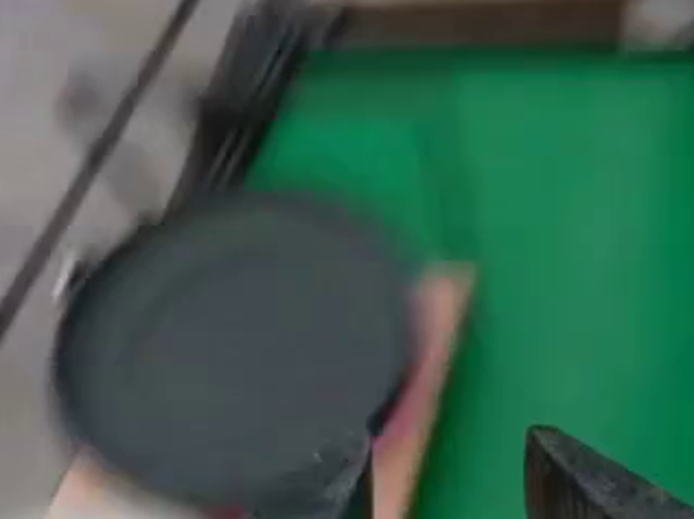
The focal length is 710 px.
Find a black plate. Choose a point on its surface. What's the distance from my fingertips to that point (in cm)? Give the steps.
Where the fingertips would meet: at (454, 470), depth ≈ 11.0 cm
Black plate: at (235, 331), depth ≈ 37.1 cm
Forward = object depth − fingertip depth = 37.1 − 11.0 = 26.1 cm
Right of the fingertips ≈ -9.0 cm
Down from the fingertips ≈ -2.7 cm
Total distance = √(forward² + right² + down²) = √(26.1² + (-9.0)² + (-2.7)²) = 27.7 cm
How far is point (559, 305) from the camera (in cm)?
42.6
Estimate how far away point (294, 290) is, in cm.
36.9
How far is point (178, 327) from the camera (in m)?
0.378
